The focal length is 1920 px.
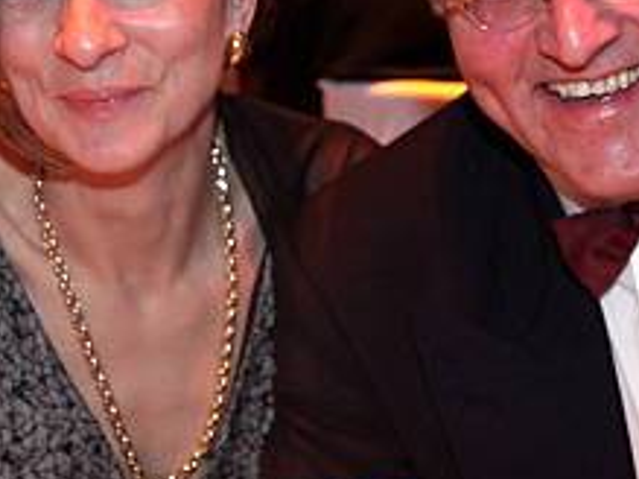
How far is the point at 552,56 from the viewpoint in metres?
1.74

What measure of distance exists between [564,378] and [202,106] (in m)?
0.50

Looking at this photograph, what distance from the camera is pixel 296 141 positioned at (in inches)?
90.0

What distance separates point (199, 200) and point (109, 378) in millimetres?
229

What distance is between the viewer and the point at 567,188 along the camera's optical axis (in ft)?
6.12

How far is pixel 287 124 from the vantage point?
90.8 inches

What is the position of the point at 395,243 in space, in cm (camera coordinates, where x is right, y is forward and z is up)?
(8, 192, 0)

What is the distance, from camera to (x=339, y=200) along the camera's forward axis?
1.99m

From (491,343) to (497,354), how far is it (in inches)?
0.5

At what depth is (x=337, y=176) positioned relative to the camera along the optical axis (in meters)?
2.18

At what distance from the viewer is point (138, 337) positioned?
2242 millimetres

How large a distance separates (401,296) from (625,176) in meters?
0.26

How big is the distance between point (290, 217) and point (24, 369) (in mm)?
342

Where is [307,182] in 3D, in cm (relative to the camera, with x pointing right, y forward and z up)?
(-1, 226, 7)

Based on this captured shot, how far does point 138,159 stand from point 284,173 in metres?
0.29

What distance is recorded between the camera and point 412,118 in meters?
2.70

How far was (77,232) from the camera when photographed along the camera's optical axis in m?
2.21

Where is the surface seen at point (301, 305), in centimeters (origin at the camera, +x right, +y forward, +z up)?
(-2, 197, -7)
